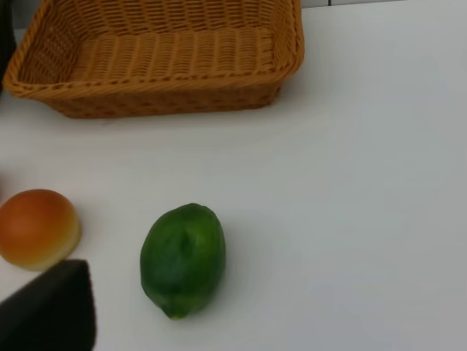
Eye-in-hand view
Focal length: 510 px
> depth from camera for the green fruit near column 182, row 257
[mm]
373 mm
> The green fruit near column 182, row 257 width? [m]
0.064 m
